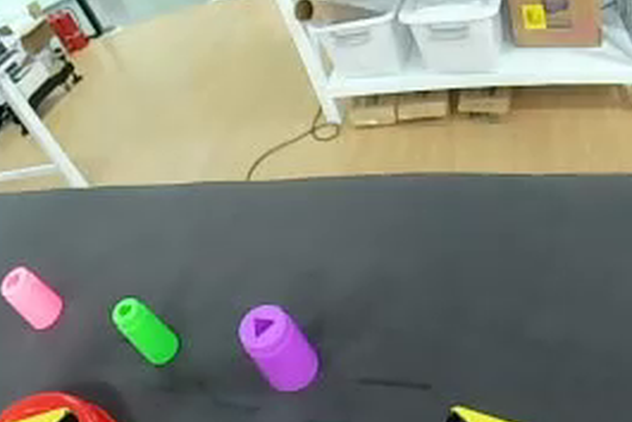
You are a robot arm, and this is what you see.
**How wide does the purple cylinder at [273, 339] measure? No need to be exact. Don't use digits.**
thirty-four millimetres

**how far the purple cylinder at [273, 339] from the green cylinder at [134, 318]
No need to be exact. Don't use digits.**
one hundred sixteen millimetres

